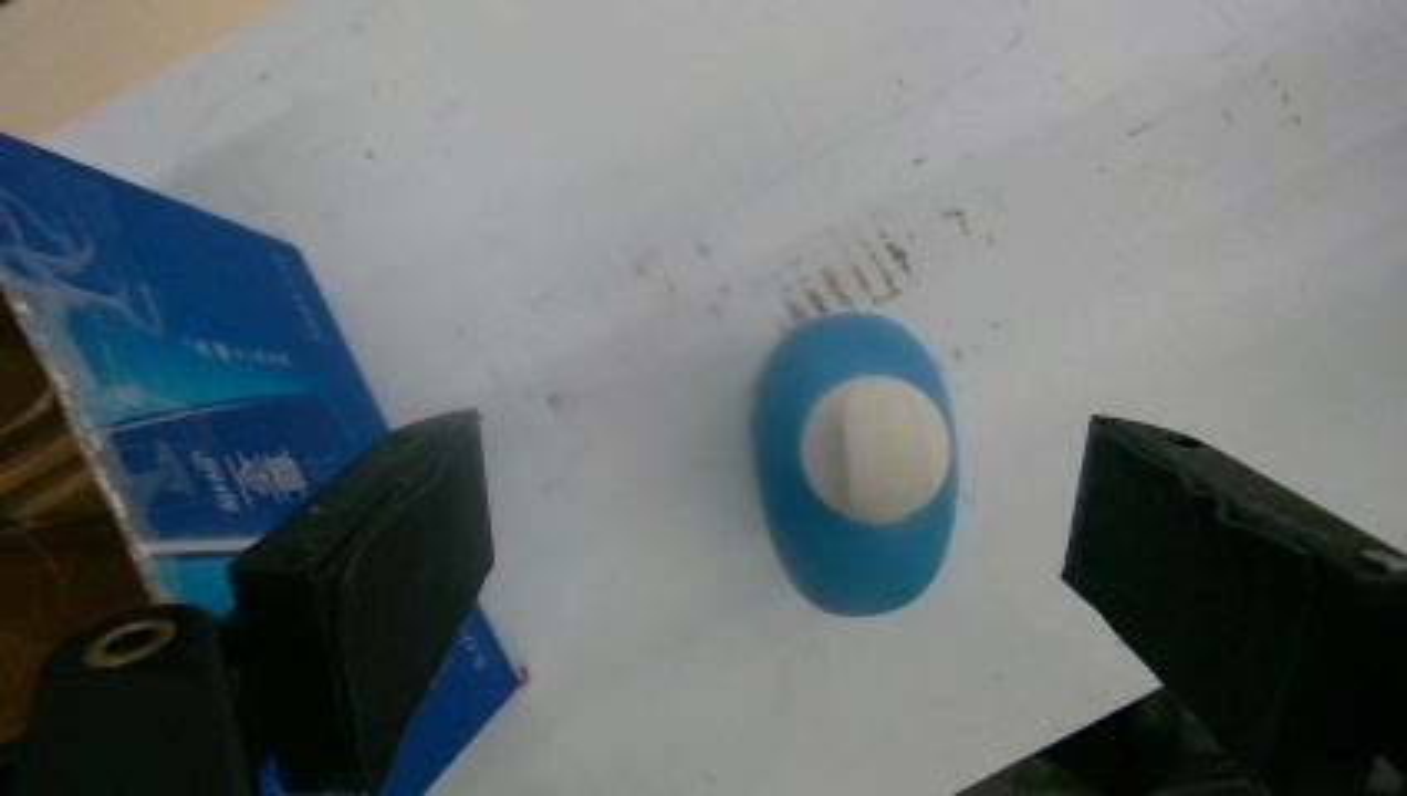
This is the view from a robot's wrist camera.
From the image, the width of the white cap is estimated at 1.2in.
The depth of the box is 9.0in.
